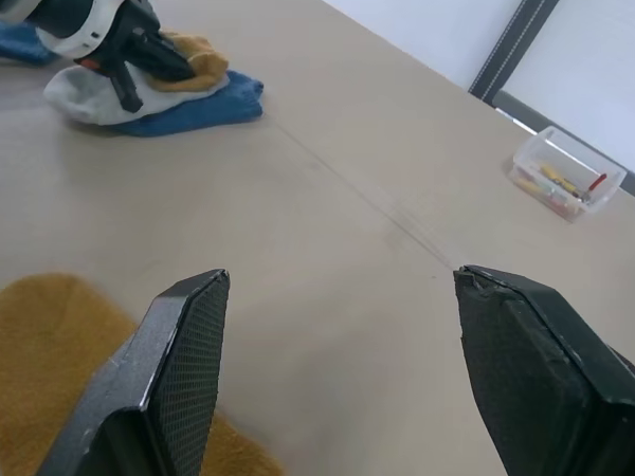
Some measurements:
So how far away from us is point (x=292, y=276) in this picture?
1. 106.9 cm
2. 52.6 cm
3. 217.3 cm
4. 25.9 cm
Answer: 4.
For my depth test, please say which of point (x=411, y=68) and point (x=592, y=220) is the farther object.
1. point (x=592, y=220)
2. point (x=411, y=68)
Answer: 2.
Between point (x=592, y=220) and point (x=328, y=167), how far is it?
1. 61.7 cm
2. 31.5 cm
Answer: 2.
